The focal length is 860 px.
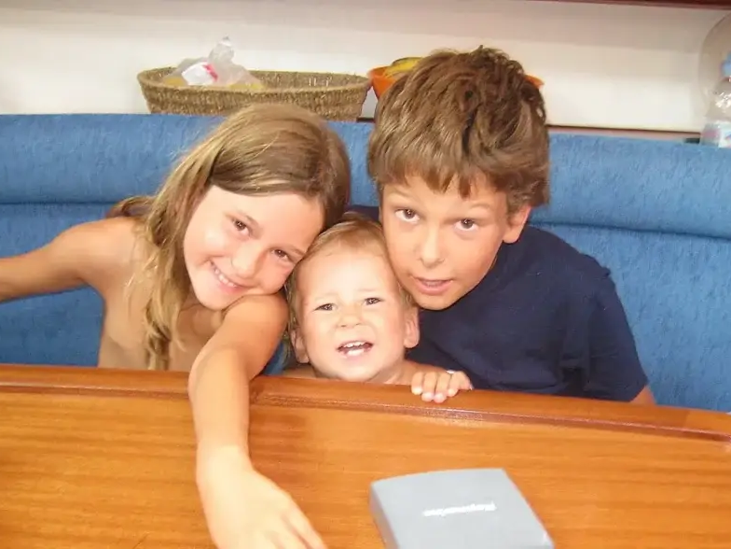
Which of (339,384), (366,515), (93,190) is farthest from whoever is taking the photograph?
(93,190)

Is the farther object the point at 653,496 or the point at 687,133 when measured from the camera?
the point at 687,133

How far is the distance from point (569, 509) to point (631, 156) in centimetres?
97

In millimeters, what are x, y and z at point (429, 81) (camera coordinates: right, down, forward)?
(93, -279, 1250)

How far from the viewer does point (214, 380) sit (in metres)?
0.90

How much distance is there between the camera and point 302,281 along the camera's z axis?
127cm

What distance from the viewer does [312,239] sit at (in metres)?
1.25

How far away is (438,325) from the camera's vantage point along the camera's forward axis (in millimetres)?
1381

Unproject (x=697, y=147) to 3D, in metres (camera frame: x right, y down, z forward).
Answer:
(0.62, -0.24, 1.60)

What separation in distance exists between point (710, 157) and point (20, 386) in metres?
1.23

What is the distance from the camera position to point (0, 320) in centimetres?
176

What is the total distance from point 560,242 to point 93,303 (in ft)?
3.05

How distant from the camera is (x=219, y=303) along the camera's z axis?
125 centimetres

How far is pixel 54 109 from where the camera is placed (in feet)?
7.16

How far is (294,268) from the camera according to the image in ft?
4.19

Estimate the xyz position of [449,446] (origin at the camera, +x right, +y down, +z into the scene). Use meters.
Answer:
(0.08, 0.17, 0.85)

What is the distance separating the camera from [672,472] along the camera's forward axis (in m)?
0.82

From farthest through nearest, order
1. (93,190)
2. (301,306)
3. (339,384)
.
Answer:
(93,190), (301,306), (339,384)

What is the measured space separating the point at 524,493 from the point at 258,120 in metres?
0.72

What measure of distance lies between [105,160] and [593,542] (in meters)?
1.21

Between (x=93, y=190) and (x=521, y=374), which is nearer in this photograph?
(x=521, y=374)

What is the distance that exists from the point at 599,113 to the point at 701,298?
706 millimetres
